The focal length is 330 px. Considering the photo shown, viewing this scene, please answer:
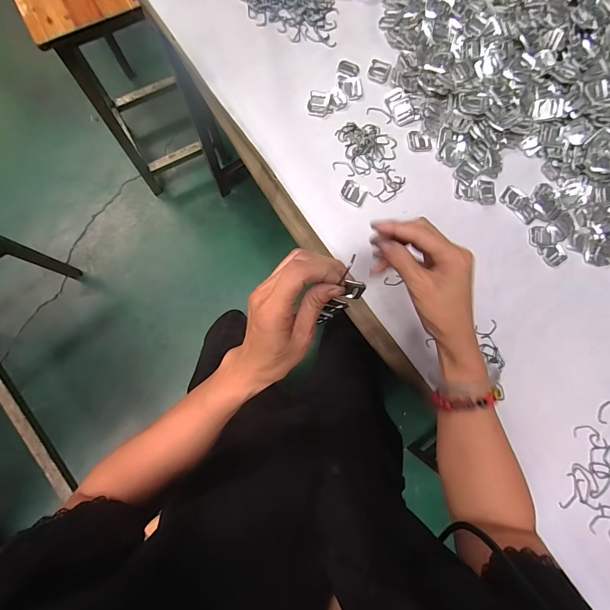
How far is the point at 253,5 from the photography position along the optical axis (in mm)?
496

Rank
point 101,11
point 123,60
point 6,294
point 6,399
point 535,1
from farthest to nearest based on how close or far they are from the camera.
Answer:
point 123,60
point 6,294
point 6,399
point 101,11
point 535,1

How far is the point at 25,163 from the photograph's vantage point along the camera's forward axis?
121.1 centimetres

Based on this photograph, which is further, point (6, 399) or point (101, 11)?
point (6, 399)

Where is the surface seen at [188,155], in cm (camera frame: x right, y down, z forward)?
(-40.7, -52.6, 116.4)

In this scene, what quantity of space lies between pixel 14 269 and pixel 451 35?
134.6 centimetres

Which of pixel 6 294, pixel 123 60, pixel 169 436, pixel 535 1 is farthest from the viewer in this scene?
pixel 123 60

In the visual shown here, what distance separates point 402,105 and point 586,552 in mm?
645

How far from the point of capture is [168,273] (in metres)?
1.202

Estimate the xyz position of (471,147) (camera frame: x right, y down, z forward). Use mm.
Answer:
(240, -228, 479)

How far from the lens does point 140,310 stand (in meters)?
1.164

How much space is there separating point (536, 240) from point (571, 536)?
0.390 meters

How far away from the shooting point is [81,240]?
1213 mm

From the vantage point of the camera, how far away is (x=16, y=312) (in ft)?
3.661

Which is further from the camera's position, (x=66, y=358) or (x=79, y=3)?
(x=66, y=358)

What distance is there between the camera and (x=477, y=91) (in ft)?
1.534

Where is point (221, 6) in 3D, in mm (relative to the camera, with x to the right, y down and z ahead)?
(-125, -445, 494)

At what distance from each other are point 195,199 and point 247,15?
817mm

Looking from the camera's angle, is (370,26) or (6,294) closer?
(370,26)

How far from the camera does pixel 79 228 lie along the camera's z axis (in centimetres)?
121.5

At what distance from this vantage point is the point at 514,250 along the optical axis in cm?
46.9

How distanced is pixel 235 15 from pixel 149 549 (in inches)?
25.47

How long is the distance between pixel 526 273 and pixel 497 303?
2.32 inches
